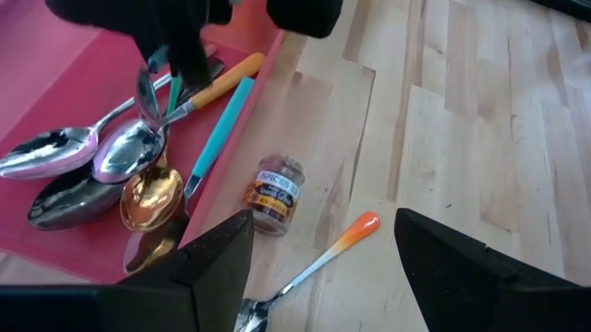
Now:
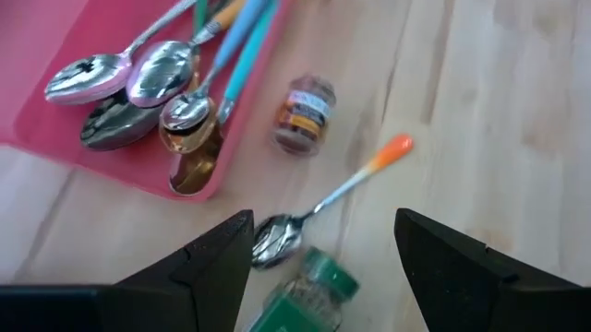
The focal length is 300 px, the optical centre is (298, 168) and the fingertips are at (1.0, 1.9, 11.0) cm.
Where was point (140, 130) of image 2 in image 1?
[98, 208]
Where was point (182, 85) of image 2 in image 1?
[151, 161]
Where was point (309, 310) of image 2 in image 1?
out of view
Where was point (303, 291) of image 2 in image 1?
out of view
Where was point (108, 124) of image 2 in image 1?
[61, 203]
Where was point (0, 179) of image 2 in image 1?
out of view
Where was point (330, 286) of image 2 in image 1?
out of view
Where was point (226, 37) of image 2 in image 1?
[198, 116]
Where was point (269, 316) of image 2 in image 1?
out of view
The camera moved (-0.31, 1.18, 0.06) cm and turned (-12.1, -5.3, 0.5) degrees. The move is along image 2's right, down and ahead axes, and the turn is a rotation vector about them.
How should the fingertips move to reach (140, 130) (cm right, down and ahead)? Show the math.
Same point in image 1: (98, 208)
Lens distortion: small, but there's too little parallax to triangulate reliably
Depth by eye: about 21.9 cm
Right of the camera = (x - centre x) * depth / focal length = (140 - 298) * 21.9 / 300 = -11.5 cm
Down from the camera = (y - centre y) * depth / focal length = (130 - 168) * 21.9 / 300 = -2.8 cm
Offset = (right, down, depth) - fingertips = (-11.5, -2.8, 21.9) - (1.0, 1.9, 11.0) = (-12.5, -4.7, 10.9) cm
Would closing now pinch that exact spot? no
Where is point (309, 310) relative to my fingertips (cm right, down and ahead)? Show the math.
Same point in image 1: out of view, so can't triangulate
Depth by eye: about 18.3 cm
Right of the camera = (x - centre x) * depth / focal length = (309 - 298) * 18.3 / 300 = 0.7 cm
Down from the camera = (y - centre y) * depth / focal length = (310 - 168) * 18.3 / 300 = 8.7 cm
Offset = (right, down, depth) - fingertips = (0.7, 8.7, 18.3) - (1.0, 1.9, 11.0) = (-0.3, 6.8, 7.3) cm
Would closing now pinch that exact spot? no
